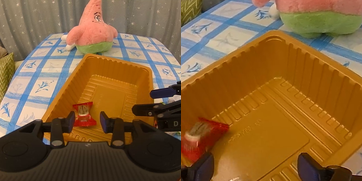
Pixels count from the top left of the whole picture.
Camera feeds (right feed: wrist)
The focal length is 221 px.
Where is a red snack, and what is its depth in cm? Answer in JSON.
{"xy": [201, 136], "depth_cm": 26.7}
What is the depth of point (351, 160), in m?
0.24
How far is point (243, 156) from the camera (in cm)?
27.0
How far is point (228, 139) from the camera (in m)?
0.29
